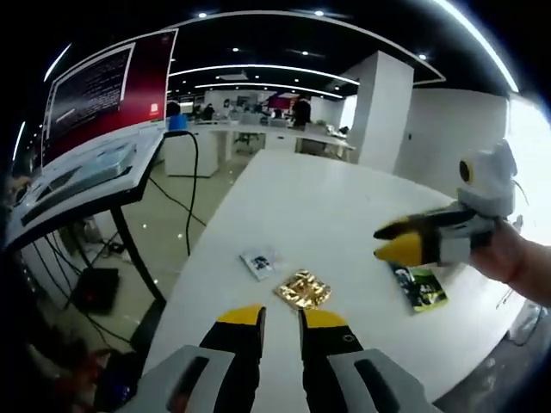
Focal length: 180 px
| camera depth of the point at 278,232 (feet) | 1.2 |
| far object the point at 189,196 vs the point at 157,167 | point at 157,167 |
| sensor-to-point at 280,147 distance (feet) | 7.2 |
| Euclidean the point at 157,167–the point at 280,147 (feet) | 8.1 |
| point-to-point distance the point at 176,144–the point at 278,232 (feet) | 8.7 |
| camera depth of the point at 176,144 (feet) | 7.1 |
| the point at 318,172 → the point at 192,142 length (feet) | 7.3 |
